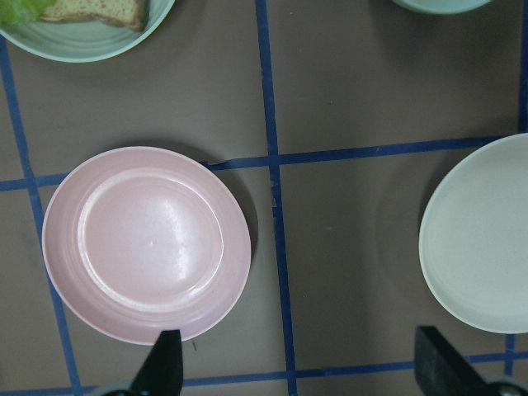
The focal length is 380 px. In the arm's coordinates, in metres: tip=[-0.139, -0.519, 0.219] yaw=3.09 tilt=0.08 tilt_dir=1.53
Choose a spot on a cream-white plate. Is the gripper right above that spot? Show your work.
Cream-white plate: pixel (483, 234)
Where the gripper would land: (279, 212)
Gap right in the image ≈ 0.205 m
Gap up in the image ≈ -0.025 m
Image right, in the arm's axes = (cos(yaw), sin(yaw)) = (cos(3.09), sin(3.09)) = (-0.999, 0.052)
Image up, in the arm's axes = (-sin(yaw), cos(yaw)) = (-0.052, -0.999)
Move = gap right · image right + gap up · image up = 0.205 · (-0.999, 0.052) + (-0.025) · (-0.052, -0.999) = (-0.203, 0.036) m
Goal = tip + move = (-0.139, -0.519) + (-0.203, 0.036) = (-0.342, -0.483) m
Length of the move = √((-0.203)² + 0.036²) = 0.206 m
Lined up (within 0.02 m)? 0.206 ≥ 0.02, so no
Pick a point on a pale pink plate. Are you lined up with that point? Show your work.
Pale pink plate: pixel (149, 242)
Where the gripper would land: (279, 212)
Gap right in the image ≈ -0.133 m
Gap up in the image ≈ -0.029 m
Image right, in the arm's axes = (cos(yaw), sin(yaw)) = (cos(3.09), sin(3.09)) = (-0.999, 0.052)
Image up, in the arm's axes = (-sin(yaw), cos(yaw)) = (-0.052, -0.999)
Move = gap right · image right + gap up · image up = -0.133 · (-0.999, 0.052) + (-0.029) · (-0.052, -0.999) = (0.134, 0.022) m
Goal = tip + move = (-0.139, -0.519) + (0.134, 0.022) = (-0.005, -0.497) m
Length of the move = √(0.134² + 0.022²) = 0.136 m
Lined up (within 0.02 m)? 0.136 ≥ 0.02, so no
